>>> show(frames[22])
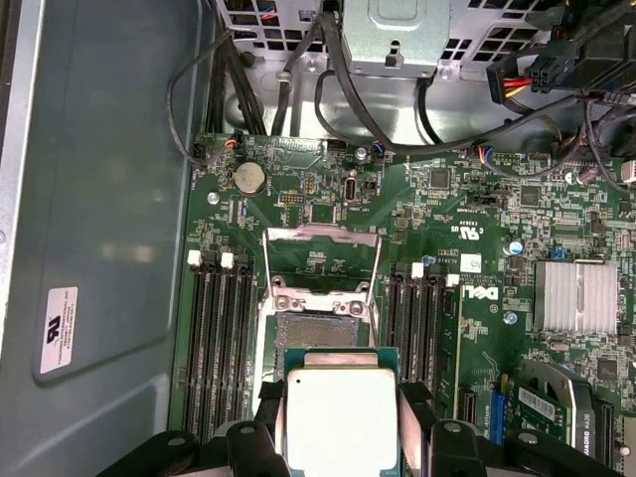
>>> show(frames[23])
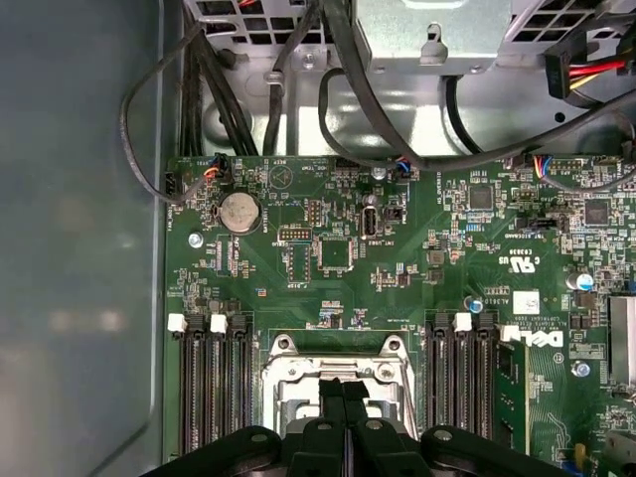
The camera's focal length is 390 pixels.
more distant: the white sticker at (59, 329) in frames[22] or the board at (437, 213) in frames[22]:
The board.
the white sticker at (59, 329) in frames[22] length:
1.2 in.
